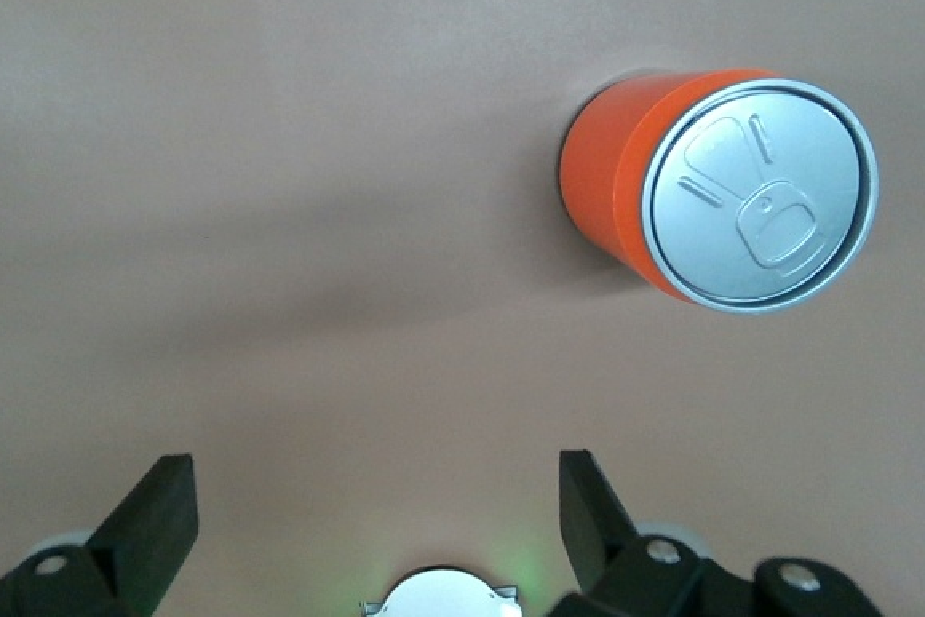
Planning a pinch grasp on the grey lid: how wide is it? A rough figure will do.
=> 16 cm
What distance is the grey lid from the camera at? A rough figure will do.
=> 42 cm
